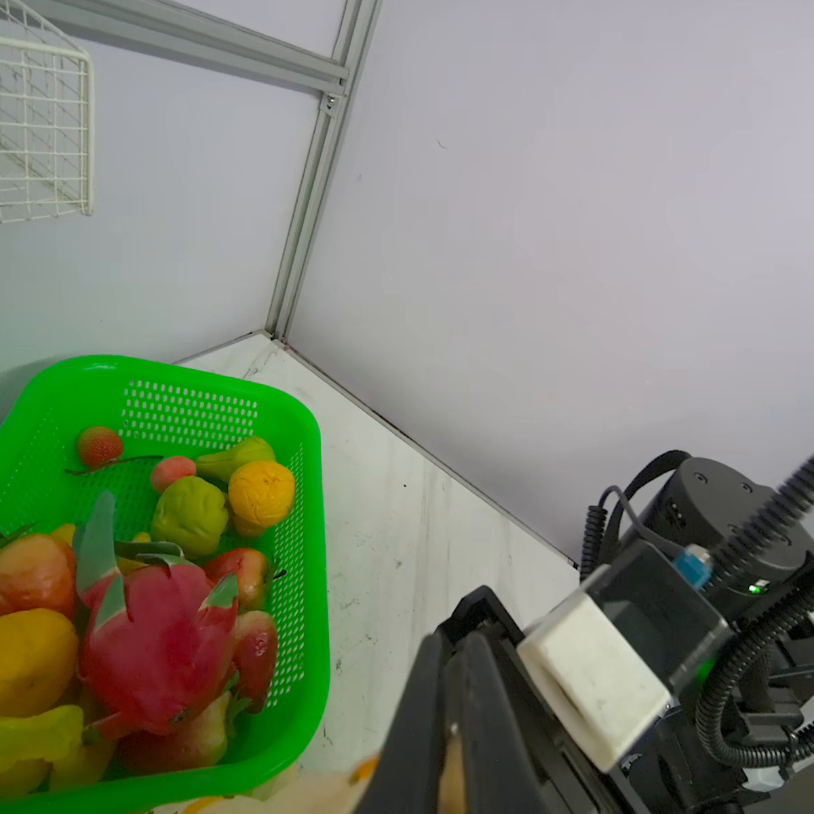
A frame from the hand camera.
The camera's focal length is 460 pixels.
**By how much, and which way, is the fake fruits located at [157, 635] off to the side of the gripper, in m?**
left 0.195

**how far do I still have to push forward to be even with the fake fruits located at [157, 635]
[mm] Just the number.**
145

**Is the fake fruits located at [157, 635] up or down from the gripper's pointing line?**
down

